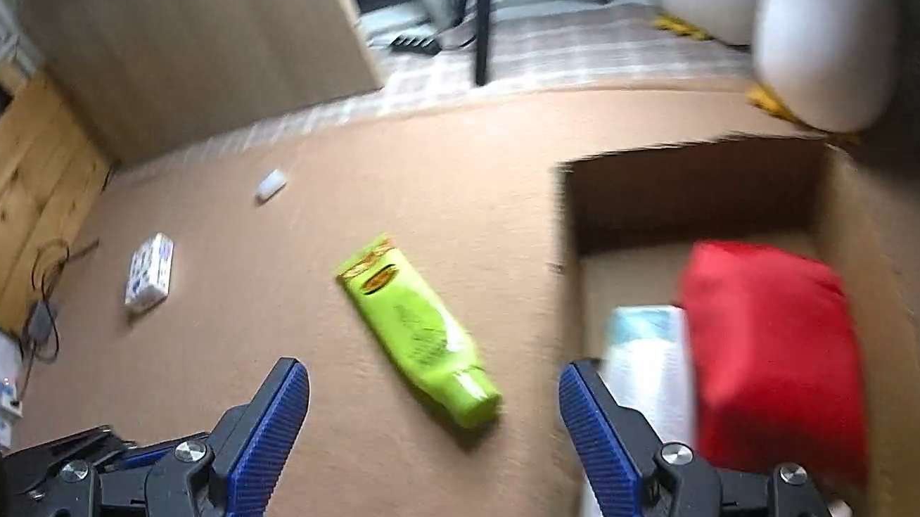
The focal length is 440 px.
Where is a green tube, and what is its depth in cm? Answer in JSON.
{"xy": [420, 334], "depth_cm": 24.6}
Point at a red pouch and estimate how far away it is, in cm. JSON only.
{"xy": [775, 362], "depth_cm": 12.9}
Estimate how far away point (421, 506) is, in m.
0.204
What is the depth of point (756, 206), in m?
0.204
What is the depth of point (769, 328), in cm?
13.9
